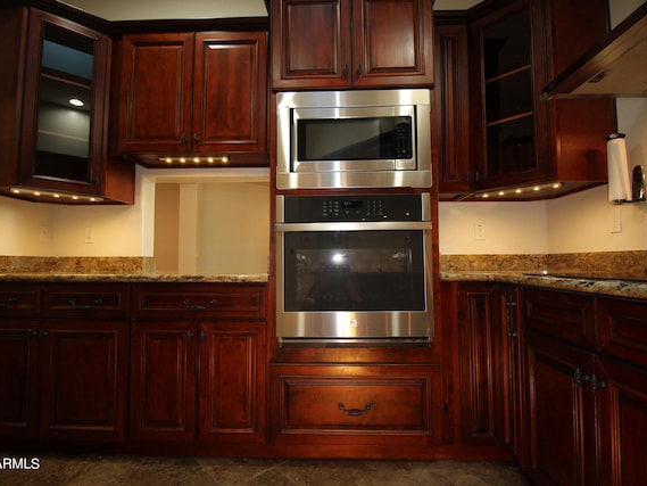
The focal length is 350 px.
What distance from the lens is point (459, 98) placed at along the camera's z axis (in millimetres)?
2121

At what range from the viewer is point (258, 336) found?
1762mm

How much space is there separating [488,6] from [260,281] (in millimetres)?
2012

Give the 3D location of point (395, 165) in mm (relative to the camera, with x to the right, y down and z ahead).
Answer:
(361, -390, 1783)

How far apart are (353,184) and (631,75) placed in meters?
1.13

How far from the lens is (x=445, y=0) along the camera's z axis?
8.11 feet

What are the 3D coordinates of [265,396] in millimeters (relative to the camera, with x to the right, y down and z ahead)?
(-286, 755, 1739)

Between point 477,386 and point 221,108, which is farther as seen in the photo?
point 221,108

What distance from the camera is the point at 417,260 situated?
5.73ft

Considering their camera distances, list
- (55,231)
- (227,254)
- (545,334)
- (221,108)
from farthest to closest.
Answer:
(227,254) → (55,231) → (221,108) → (545,334)

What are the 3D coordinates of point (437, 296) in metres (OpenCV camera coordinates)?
(0.56, 0.26, 1.75)

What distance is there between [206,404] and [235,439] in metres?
0.23

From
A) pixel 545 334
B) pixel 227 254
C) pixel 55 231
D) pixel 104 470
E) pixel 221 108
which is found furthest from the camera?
pixel 227 254

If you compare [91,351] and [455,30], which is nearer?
[91,351]

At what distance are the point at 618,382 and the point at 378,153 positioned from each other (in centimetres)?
130

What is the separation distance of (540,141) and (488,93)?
0.45 meters

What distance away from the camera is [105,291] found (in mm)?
1798

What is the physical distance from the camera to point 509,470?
5.58ft

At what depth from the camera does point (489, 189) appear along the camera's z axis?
2.05 m

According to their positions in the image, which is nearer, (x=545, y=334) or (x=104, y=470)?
(x=545, y=334)

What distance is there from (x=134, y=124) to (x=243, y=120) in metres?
0.65

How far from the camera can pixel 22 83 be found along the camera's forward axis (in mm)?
1953

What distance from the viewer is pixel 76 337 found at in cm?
179
